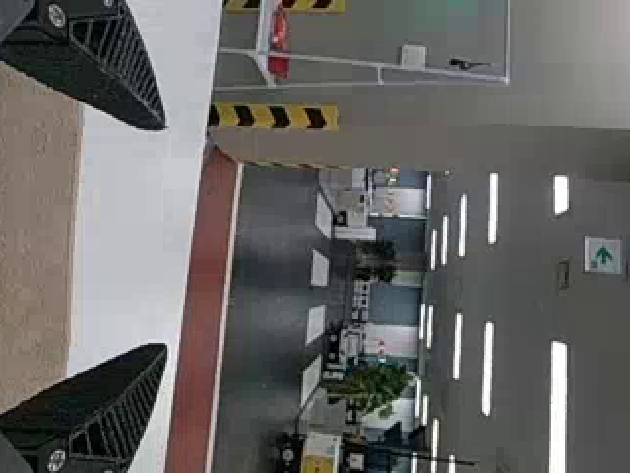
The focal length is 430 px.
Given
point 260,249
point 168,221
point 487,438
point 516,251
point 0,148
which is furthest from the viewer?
point 487,438

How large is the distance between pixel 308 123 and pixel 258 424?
3173mm

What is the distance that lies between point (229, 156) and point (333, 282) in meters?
6.964

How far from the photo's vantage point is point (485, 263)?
672.3 cm

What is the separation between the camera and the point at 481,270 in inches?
270.92

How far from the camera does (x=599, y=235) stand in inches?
123.73

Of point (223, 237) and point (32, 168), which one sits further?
point (223, 237)

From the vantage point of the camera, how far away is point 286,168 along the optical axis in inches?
183.17

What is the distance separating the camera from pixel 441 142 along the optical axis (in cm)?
230.7

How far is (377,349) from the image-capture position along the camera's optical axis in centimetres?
1426.6

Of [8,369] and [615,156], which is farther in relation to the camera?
[615,156]

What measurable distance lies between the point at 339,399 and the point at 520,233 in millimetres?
5614

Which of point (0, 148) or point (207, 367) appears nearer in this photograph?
point (0, 148)

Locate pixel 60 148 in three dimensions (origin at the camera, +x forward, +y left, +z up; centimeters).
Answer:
(34.9, 20.3, 7.0)

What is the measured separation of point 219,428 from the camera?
313.7 cm

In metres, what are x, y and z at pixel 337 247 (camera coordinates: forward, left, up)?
(9.807, -0.529, -0.246)

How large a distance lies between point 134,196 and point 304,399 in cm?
684.4

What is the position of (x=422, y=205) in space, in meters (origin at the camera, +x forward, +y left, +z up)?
(12.900, -3.279, 0.932)

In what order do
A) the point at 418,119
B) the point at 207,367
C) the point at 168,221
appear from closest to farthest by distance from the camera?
the point at 168,221
the point at 418,119
the point at 207,367

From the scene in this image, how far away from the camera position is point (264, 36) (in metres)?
1.948

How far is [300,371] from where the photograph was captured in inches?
245.26

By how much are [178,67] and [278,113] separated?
5.721 ft

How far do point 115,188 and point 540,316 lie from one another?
4.665 metres
